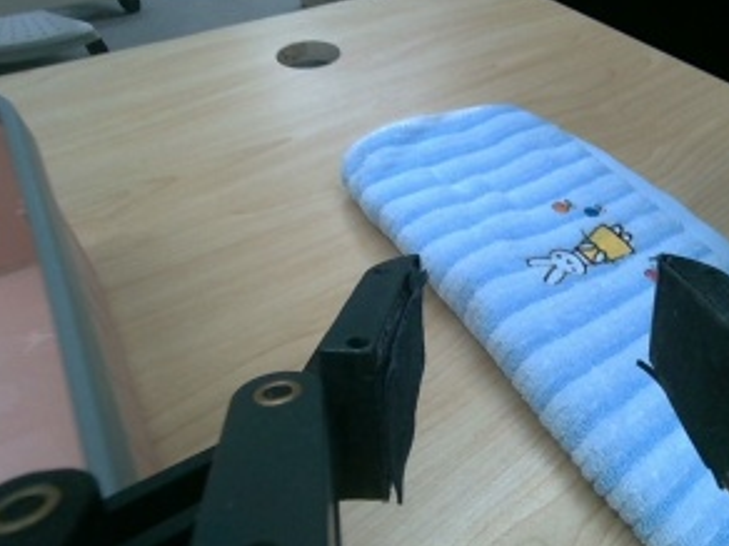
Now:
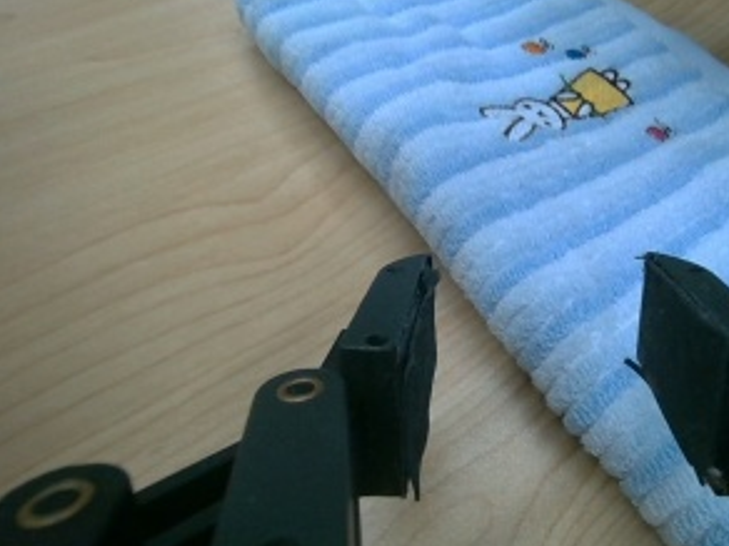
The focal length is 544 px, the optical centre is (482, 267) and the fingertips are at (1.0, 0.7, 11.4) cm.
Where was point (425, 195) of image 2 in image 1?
[494, 327]
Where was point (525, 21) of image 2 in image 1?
[553, 185]
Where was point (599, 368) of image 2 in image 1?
[617, 449]
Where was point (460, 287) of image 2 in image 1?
[519, 392]
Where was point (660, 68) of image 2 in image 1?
[653, 223]
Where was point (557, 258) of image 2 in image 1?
[586, 372]
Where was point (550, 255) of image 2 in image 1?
[580, 370]
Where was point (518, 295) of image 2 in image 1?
[560, 399]
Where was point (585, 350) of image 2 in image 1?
[607, 437]
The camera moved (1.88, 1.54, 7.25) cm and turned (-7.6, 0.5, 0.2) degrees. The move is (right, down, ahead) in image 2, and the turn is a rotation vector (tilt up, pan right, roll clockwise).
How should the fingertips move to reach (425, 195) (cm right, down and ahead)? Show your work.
Match in image 1: (494, 327)
Lens distortion: small
Corrected for the turn = (494, 327) rotated by (7.6, -0.5, -0.2) degrees = (489, 255)
Shift in x = 489 - 425 = 64 px
Pixels from centre = 489 - 482 = 7 px
Depth = (focal length * move right - pixels from centre * move ahead) / shift = (544 * 1.88 - 7 * 7.25) / 64 = (1022.72 - 50.75) / 64 = 971.97 / 64 = 15.2 cm
Right of the camera = (x - centre x) * depth / focal length = (425 - 482) * 15.2 / 544 = -1.6 cm
Down from the camera = (y - centre y) * depth / focal length = (195 - 267) * 15.2 / 544 = -2.0 cm
Offset = (right, down, depth) - fingertips = (-1.6, -2.0, 15.2) - (1.0, 0.7, 11.4) = (-2.6, -2.7, 3.8) cm
If I closed now, would that point be between the fingertips? no
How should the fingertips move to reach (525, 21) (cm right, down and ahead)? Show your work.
Match in image 1: (553, 185)
Lens distortion: small
Corrected for the turn = (553, 185) rotated by (7.6, -0.5, -0.2) degrees = (550, 109)
Shift in y = 109 - 21 = 88 px
Pixels from centre = 109 - 267 = -158 px
Depth = (focal length * move down - pixels from centre * move ahead) / shift = (544 * 1.54 - (-158) * 7.25) / 88 = (837.76 - (-1145.5)) / 88 = 1983.26 / 88 = 22.5 cm
Right of the camera = (x - centre x) * depth / focal length = (525 - 482) * 22.5 / 544 = 1.8 cm
Down from the camera = (y - centre y) * depth / focal length = (21 - 267) * 22.5 / 544 = -10.2 cm
Offset = (right, down, depth) - fingertips = (1.8, -10.2, 22.5) - (1.0, 0.7, 11.4) = (0.8, -10.9, 11.1) cm
If I closed now, would that point be between the fingertips? no
